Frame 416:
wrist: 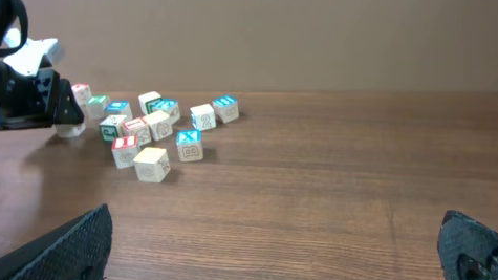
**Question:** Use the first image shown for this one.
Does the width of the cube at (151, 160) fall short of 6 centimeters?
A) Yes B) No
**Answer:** A

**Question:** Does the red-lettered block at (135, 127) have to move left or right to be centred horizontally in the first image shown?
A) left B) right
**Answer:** B

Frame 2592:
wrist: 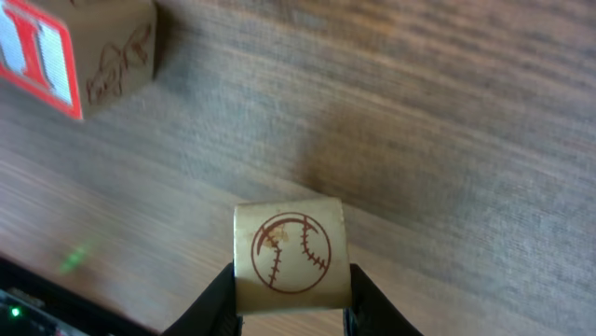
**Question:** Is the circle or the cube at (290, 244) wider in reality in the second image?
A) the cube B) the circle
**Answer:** A

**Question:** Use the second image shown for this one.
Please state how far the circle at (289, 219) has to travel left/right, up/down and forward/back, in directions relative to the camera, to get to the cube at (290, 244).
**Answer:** 0.1 centimeters right, 0.7 centimeters down and 0.2 centimeters back

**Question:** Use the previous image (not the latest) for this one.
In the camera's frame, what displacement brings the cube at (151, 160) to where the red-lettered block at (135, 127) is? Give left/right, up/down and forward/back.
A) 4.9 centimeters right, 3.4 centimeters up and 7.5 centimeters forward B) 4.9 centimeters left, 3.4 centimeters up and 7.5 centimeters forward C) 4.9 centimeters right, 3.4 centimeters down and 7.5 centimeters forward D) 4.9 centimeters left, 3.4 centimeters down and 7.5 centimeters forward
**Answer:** B

